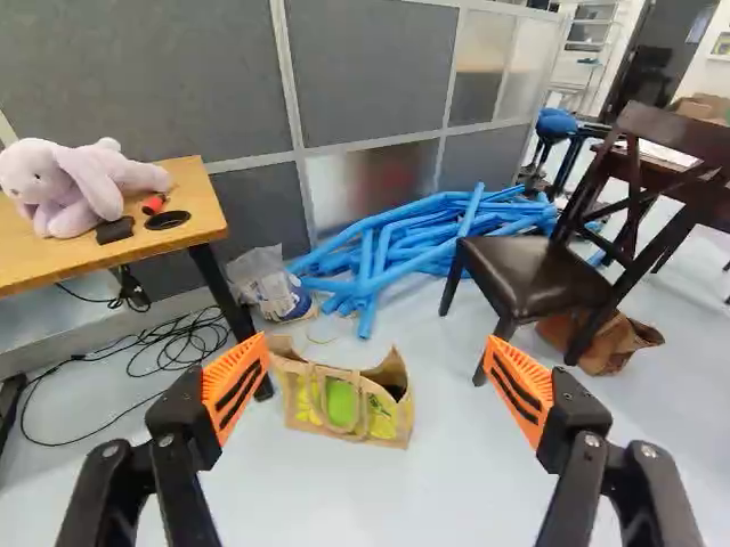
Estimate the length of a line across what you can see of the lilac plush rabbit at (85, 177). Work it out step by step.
Physical size ≈ 17.9 cm
Edge pixels: (85, 146), (85, 231)
Apparent size = 231 - 146 = 85 px
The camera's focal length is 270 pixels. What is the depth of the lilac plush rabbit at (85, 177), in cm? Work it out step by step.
Distance from the camera = focal length · physical size / apparent size = 270 · 17.9 / 85 = 56.9 cm
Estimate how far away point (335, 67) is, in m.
1.089
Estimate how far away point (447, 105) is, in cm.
146.3
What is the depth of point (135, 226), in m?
0.594
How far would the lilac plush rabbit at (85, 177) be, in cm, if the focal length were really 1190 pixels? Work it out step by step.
Distance from the camera = focal length · physical size / apparent size = 1190 · 17.9 / 85 = 250.6 cm
